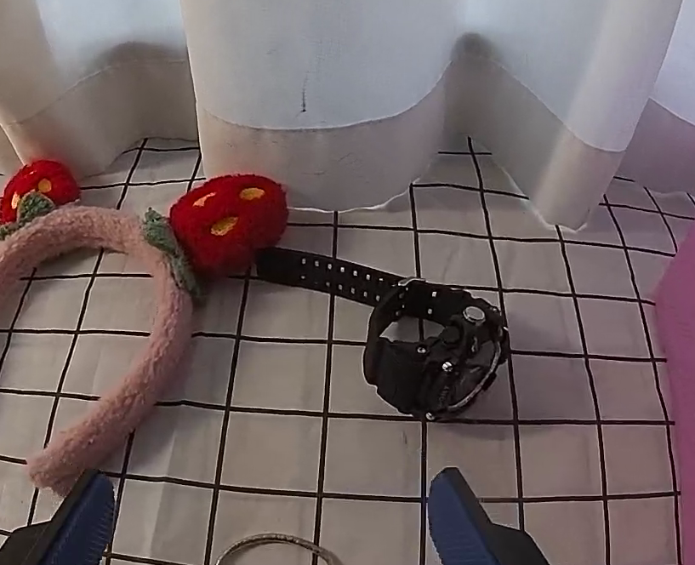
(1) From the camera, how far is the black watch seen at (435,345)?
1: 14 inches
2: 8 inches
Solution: 2
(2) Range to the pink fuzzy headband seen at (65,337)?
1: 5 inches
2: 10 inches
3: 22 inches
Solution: 2
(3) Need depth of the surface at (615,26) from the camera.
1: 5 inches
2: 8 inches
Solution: 2
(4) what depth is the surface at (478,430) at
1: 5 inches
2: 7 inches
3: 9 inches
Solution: 3
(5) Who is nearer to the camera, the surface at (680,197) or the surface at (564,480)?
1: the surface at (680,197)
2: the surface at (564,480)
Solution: 2
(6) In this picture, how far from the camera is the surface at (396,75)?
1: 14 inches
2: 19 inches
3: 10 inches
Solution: 3
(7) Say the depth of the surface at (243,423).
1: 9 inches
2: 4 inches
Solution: 1
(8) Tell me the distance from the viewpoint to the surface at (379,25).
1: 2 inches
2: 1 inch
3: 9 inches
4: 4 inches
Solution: 3
